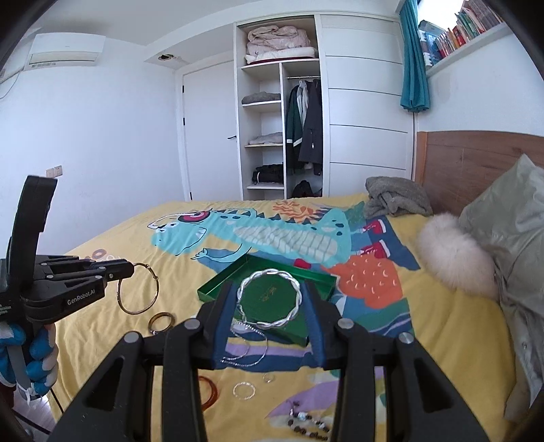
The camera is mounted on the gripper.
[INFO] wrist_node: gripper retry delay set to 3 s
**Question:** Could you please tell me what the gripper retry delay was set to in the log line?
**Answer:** The gripper retry delay was set to 3 s.

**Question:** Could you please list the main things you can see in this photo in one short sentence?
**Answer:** There are bangles, a beaded bracelet, a green box, a bed with a colourful cover, pillows, a wardrobe, a door, a curtain, books and an air conditioner.

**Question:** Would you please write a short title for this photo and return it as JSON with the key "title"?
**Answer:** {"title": "Sorting Jewellery in a Bedroom"}

**Question:** How far off is the yellow dinosaur bedspread at (x=130, y=241) from whoever took this picture? Answer in a sentence.
**Answer:** The yellow dinosaur bedspread at (x=130, y=241) is at a depth of 0.9 meters.

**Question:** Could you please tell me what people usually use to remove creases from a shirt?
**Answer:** A clothes iron.

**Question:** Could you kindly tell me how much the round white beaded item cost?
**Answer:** Sorry, the photo can't show that.

